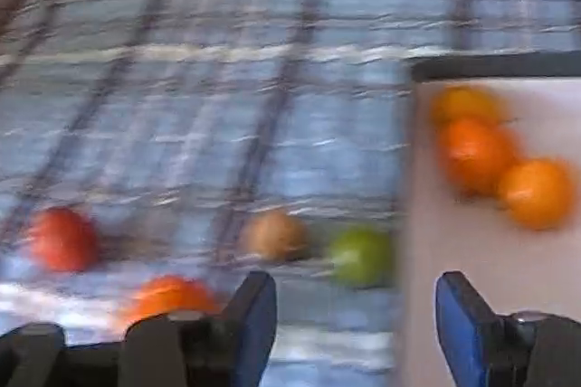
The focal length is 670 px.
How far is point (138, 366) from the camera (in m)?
0.077
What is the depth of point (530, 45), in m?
0.423
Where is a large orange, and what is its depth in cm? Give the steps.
Position in the image: (477, 153)
Opposite edges: (439, 156), (518, 156)
Size in the image = 518 - 439 = 79 px
True size ~ 3.6 cm
Distance from the camera = focal length * true size / size in the image = 670 * 3.6 / 79 = 30.5 cm
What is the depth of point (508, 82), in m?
0.347
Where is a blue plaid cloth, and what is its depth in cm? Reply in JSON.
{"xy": [165, 96], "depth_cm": 41.5}
